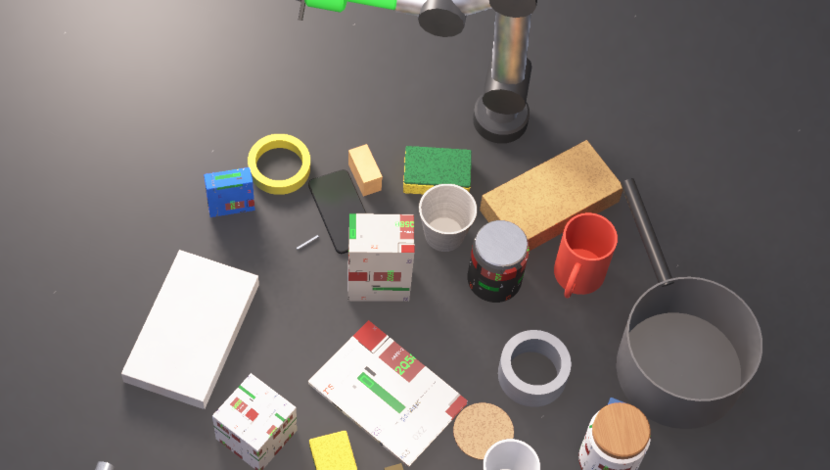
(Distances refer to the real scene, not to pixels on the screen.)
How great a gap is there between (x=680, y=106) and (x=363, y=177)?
559mm

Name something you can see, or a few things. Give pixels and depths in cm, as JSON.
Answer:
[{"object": "cup", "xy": [446, 215], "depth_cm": 252.7}]

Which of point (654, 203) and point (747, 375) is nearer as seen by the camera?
point (747, 375)

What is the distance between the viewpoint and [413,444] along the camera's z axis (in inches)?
92.07

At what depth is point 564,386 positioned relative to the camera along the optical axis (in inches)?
93.70

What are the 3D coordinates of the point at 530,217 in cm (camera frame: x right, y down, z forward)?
(17.9, -2.7, 248.7)

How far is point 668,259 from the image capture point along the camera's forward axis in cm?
251.9

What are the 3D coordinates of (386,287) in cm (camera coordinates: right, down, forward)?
(-4.4, 7.9, 241.7)

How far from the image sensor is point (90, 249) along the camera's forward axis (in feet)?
8.127

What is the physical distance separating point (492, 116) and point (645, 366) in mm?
477

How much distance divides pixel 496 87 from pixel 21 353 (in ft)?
2.727

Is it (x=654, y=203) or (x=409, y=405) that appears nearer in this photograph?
(x=409, y=405)

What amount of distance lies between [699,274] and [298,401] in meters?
0.663

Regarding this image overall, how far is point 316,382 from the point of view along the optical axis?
2377 millimetres

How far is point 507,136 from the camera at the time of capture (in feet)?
8.481

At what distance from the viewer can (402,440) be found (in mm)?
2341

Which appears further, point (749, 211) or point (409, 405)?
point (749, 211)

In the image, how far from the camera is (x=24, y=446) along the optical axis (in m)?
2.319
